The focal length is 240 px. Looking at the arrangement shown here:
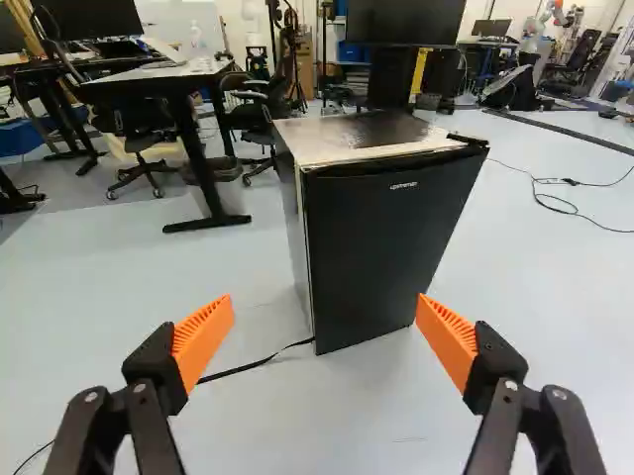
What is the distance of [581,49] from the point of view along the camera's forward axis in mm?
5248

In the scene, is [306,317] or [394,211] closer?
[394,211]

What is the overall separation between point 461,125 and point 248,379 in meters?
4.358

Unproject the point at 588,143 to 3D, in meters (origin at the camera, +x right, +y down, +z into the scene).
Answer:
(3.621, -1.453, 3.126)

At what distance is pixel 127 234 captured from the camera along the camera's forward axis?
1.573 meters

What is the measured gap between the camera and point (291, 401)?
0.856m

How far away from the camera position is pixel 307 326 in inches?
42.24

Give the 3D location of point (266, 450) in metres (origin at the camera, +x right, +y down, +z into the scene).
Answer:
(-0.194, 0.652, 0.750)

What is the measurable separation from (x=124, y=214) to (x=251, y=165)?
115.3 cm

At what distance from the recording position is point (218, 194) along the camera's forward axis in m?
1.499

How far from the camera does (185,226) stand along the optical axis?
62.37 inches

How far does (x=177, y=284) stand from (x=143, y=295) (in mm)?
164

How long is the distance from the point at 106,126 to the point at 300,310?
1.757 m

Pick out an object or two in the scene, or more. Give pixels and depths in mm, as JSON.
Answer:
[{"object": "pale floor", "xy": [287, 417], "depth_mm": 819}]

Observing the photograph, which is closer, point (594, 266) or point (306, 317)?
point (306, 317)

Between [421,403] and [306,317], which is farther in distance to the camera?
[306,317]

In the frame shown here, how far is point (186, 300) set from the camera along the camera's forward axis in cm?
117.6

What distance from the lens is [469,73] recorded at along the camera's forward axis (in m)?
5.106
